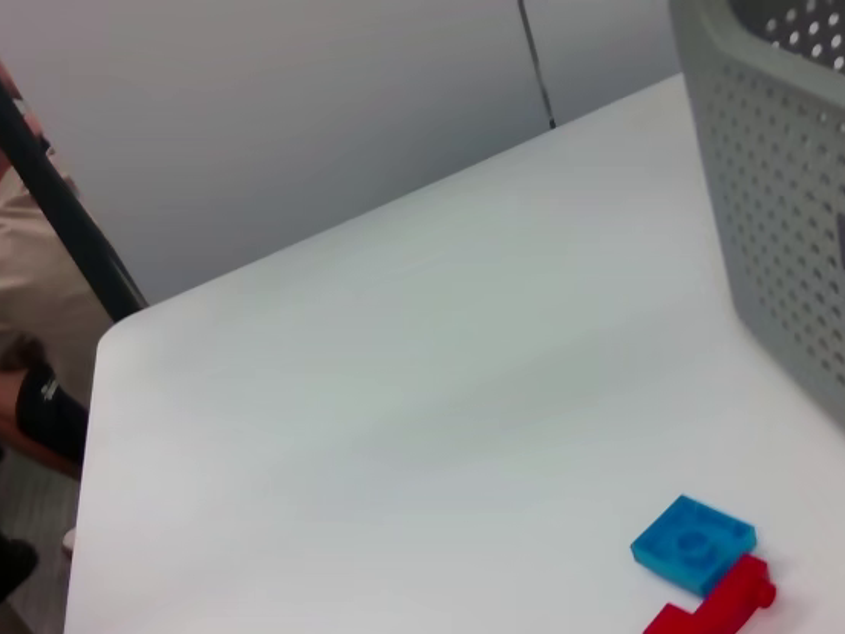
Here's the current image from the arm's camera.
Query: how wide the blue block at column 694, row 544 is?
Result: about 0.033 m
